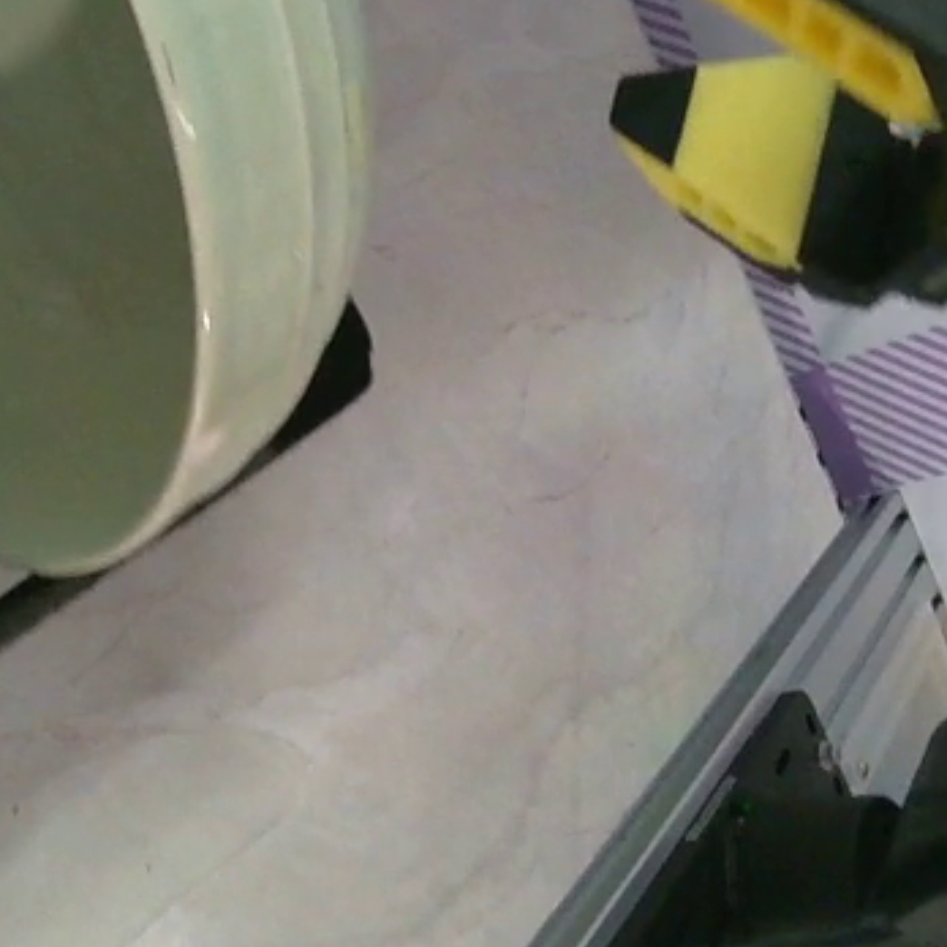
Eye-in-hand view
Horizontally in the image, is the aluminium rail at pixel [646, 844] on the left or the right of the green bowl at pixel [6, 210]? Answer: right
quick depth q: does the aluminium rail at pixel [646, 844] need to go farther from the cam or closer to the cam to get to the green bowl at pixel [6, 210]? Answer: closer
If the green bowl at pixel [6, 210] were slid to the aluminium rail at pixel [646, 844], which way would it move in the image, down or up? Answer: down
